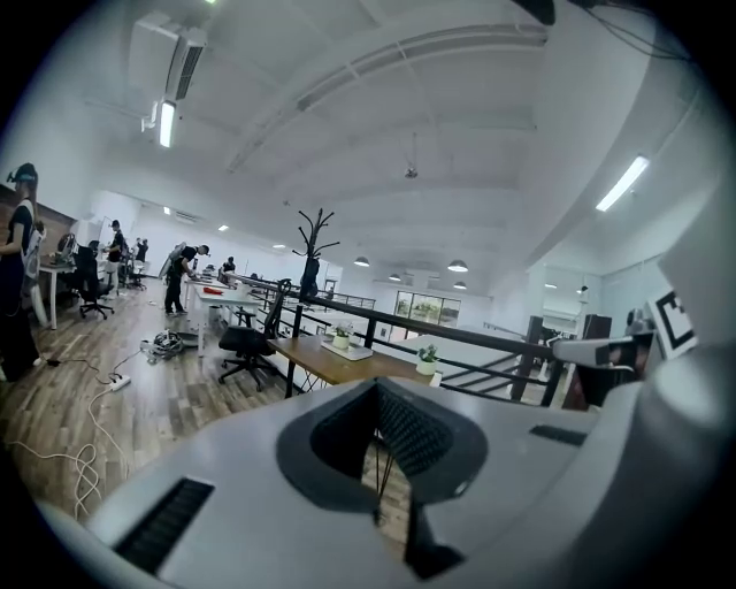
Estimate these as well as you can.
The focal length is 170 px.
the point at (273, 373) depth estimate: 1.82 m
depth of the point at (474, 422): 0.06 m
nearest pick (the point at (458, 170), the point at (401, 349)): the point at (401, 349)
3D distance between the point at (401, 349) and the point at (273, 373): 1.61 m
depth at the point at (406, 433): 0.07 m
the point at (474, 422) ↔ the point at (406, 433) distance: 0.03 m
